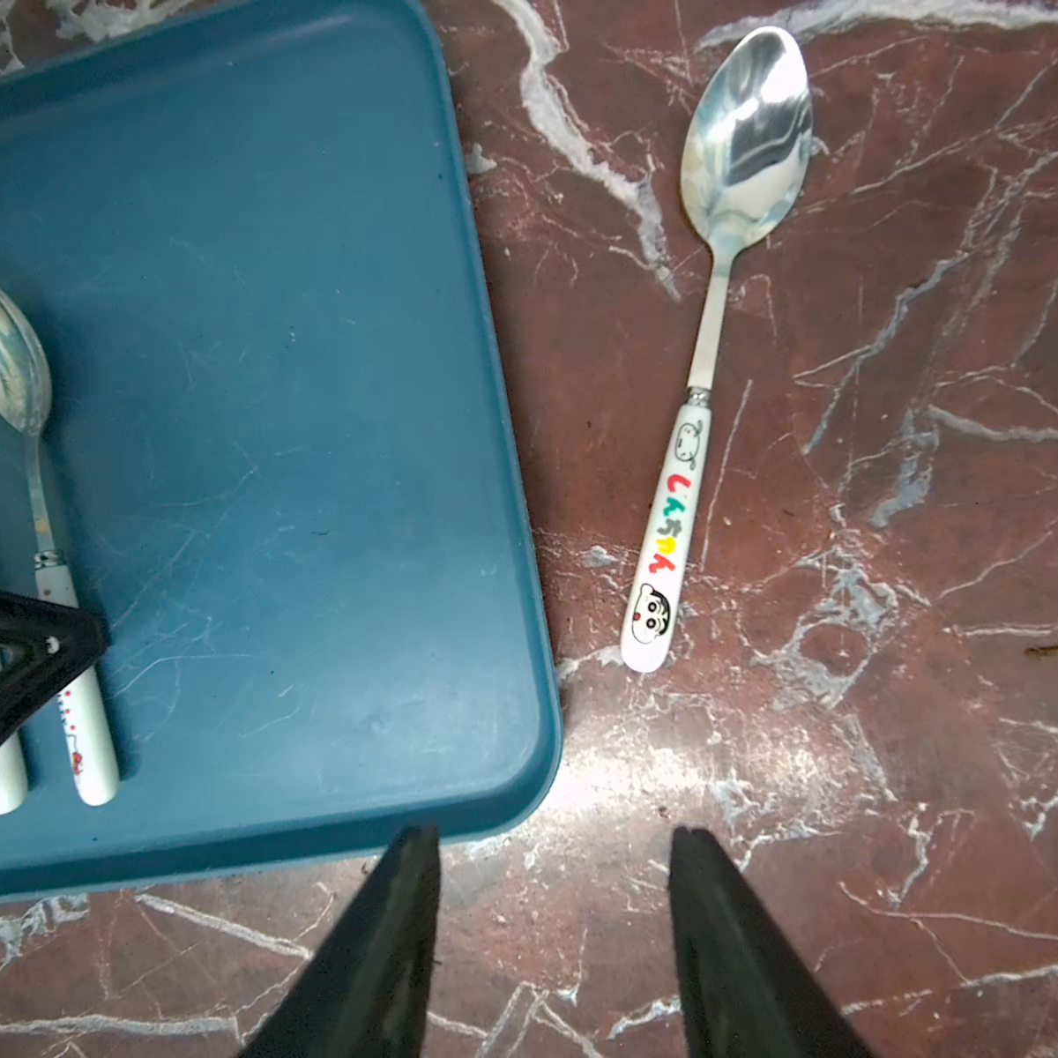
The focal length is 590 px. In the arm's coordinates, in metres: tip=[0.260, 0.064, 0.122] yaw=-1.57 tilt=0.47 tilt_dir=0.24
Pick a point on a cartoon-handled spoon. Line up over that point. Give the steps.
Cartoon-handled spoon: pixel (671, 511)
Spot straight below the gripper: (592, 675)
Error right in the image: about 0.025 m
Error up in the image: about 0.053 m
Image right, in the arm's axes = (cos(yaw), sin(yaw)) = (cos(-1.57), sin(-1.57)) = (0.001, -1.000)
Image up, in the arm's axes = (-sin(yaw), cos(yaw)) = (1.000, 0.001)
Move = error right * image right + error up * image up = 0.025 * (0.001, -1.000) + 0.053 * (1.000, 0.001) = (0.053, -0.025) m
New position = tip + move = (0.260, 0.064) + (0.053, -0.025) = (0.313, 0.039) m
Distance to move = sqrt(0.053^2 + (-0.025)^2) = 0.059 m
Lined up before the move (within 0.02 m)? 0.059 >= 0.02, so no
